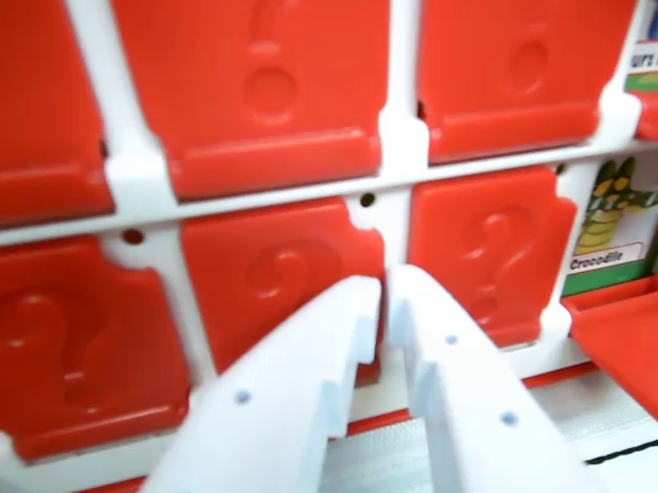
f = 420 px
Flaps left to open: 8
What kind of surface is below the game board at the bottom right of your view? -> It is a whitish surface with a thin black line on it.
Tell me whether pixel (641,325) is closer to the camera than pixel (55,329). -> nope
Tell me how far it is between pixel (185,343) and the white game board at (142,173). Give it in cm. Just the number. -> 2.8
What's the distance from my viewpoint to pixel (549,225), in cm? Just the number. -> 6.7
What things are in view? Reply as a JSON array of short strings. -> ["red flaps with question marks", "white game board frame", "crocodile card", "partly visible card at the top right", "white gripper fingers"]
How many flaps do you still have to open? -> I still have 8 flaps to open.
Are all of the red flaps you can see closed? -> No, one is open.
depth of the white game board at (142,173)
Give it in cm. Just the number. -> 4.8
